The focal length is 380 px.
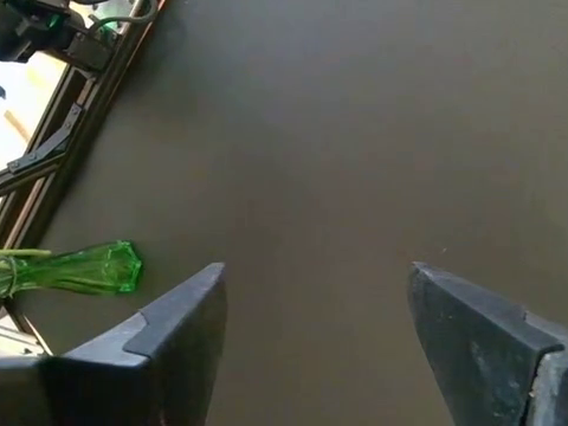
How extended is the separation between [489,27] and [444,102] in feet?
0.208

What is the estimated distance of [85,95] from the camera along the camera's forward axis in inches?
18.29

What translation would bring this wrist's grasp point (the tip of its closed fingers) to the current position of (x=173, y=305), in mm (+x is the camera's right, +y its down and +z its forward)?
(-34, 0, -34)

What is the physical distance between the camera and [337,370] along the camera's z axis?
1.064 feet

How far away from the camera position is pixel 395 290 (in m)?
0.307

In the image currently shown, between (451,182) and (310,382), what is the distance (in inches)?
8.16

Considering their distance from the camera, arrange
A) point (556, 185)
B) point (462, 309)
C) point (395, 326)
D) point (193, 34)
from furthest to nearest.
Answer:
point (193, 34)
point (395, 326)
point (556, 185)
point (462, 309)

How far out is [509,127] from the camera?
0.278 meters

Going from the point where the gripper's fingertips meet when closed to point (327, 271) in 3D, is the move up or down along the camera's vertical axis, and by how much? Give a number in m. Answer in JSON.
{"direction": "down", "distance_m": 0.033}

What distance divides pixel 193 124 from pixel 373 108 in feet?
0.636

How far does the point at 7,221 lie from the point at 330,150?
46.4cm

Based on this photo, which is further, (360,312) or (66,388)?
(360,312)

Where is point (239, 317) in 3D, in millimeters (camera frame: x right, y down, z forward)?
(-43, 102, 372)

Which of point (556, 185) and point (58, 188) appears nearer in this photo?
point (556, 185)

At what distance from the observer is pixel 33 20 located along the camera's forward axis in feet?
1.193

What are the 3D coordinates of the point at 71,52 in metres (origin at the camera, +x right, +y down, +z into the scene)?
(-0.229, -0.173, 0.413)

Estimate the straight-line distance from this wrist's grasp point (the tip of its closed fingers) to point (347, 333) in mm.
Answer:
234

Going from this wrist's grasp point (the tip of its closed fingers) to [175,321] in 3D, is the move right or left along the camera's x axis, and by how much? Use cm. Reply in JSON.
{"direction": "left", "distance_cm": 3.2}

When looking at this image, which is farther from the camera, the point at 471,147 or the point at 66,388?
the point at 471,147

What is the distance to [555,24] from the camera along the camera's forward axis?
26.8 cm

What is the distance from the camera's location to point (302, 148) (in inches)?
13.88

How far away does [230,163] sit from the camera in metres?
0.387

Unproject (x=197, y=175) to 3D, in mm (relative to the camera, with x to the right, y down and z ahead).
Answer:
(-91, -39, 405)

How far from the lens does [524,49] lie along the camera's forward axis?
27.6cm

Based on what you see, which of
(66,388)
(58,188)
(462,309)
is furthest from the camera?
(58,188)

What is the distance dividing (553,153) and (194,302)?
287mm

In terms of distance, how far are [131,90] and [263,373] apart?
352mm
